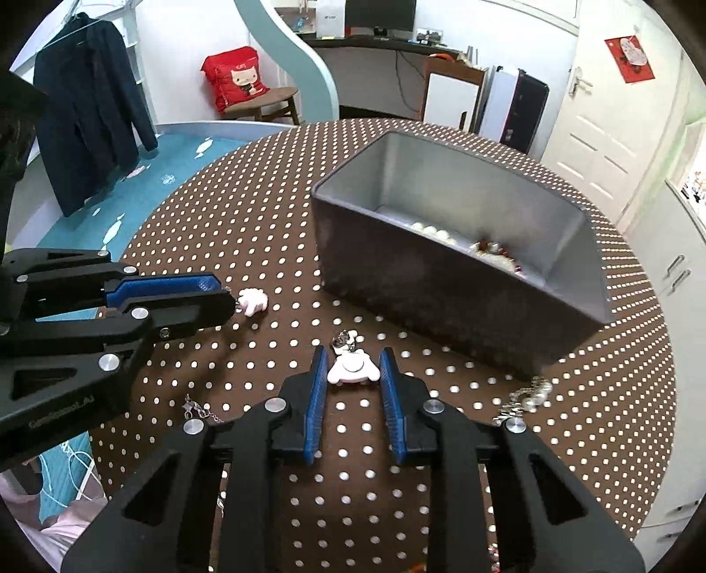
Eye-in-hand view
Question: Give the pixel coordinates of a pink-white charm clip.
Answer: (252, 301)

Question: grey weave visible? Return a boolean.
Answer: false

Question: the depth at the spot at pixel (549, 430)? Roughly is fine.
Answer: about 0.11 m

Question: Point to a grey metal box, then give the depth in m.
Answer: (441, 282), 0.11 m

